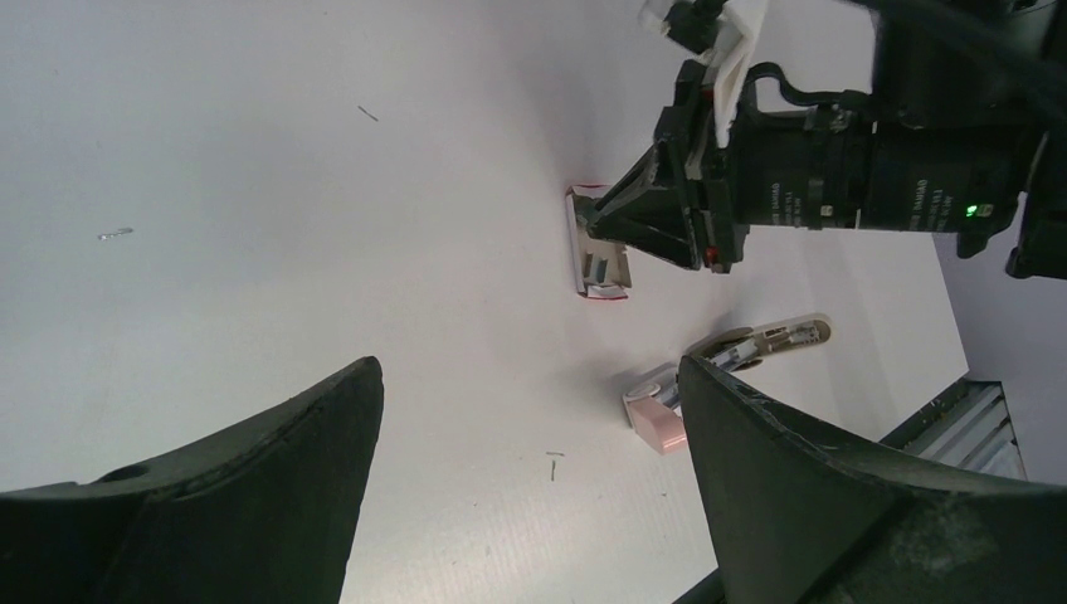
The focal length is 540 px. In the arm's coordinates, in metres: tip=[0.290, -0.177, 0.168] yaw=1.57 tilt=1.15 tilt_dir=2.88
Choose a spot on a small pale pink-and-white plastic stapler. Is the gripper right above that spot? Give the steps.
Small pale pink-and-white plastic stapler: at (657, 422)
Spot straight below the gripper: (376, 391)
Error right in the image ≈ 0.147 m
Error up in the image ≈ -0.016 m
Image right, in the arm's axes = (cos(yaw), sin(yaw)) = (cos(1.57), sin(1.57)) = (0.001, 1.000)
Image up, in the arm's axes = (-sin(yaw), cos(yaw)) = (-1.000, 0.001)
Move = error right · image right + error up · image up = 0.147 · (0.001, 1.000) + (-0.016) · (-1.000, 0.001) = (0.016, 0.147) m
New position = tip + move = (0.290, -0.177) + (0.016, 0.147) = (0.306, -0.030) m
Distance to move = √(0.016² + 0.147²) = 0.148 m
Lined up (within 0.02 m)? 0.148 ≥ 0.02, so no
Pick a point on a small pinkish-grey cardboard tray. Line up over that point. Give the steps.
Small pinkish-grey cardboard tray: at (602, 266)
Spot straight below the gripper: (376, 391)
Error right in the image ≈ 0.146 m
Error up in the image ≈ 0.088 m
Image right, in the arm's axes = (cos(yaw), sin(yaw)) = (cos(1.57), sin(1.57)) = (0.001, 1.000)
Image up, in the arm's axes = (-sin(yaw), cos(yaw)) = (-1.000, 0.001)
Move = error right · image right + error up · image up = 0.146 · (0.001, 1.000) + 0.088 · (-1.000, 0.001) = (-0.088, 0.146) m
New position = tip + move = (0.290, -0.177) + (-0.088, 0.146) = (0.202, -0.031) m
Distance to move = √((-0.088)² + 0.146²) = 0.170 m
Lined up before moving (within 0.02 m)? 0.170 ≥ 0.02, so no
